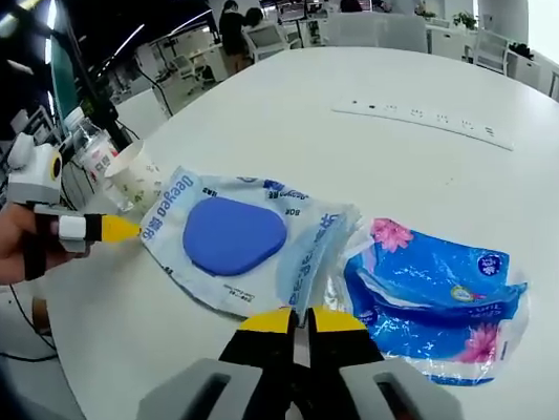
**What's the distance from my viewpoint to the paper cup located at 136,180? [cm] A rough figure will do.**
22 centimetres

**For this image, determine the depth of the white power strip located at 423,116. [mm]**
255 millimetres

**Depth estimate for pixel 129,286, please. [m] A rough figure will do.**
0.19 metres

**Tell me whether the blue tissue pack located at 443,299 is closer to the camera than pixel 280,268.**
yes

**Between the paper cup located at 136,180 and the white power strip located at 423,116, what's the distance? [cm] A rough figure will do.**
39 centimetres

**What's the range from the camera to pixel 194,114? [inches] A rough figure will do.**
19 inches

